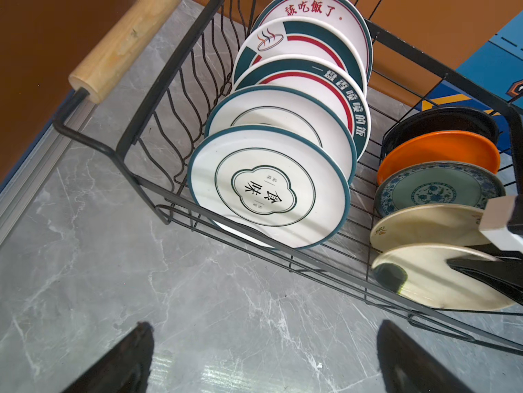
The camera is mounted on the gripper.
range to the cream plate located at [427, 281] from gripper tips - 0.317 meters
the orange plate located at [445, 145] offset from gripper (L/R) - 0.247 meters to the right
gripper advance to level with the black plate located at [454, 118] - 0.268 meters
horizontal and vertical end effector correction for the black plate located at [454, 118] - 0.264 meters to the right; 0.043 meters up
Wrist-cam up/down from the gripper's centerline toward the orange plate located at [445, 145] - Up
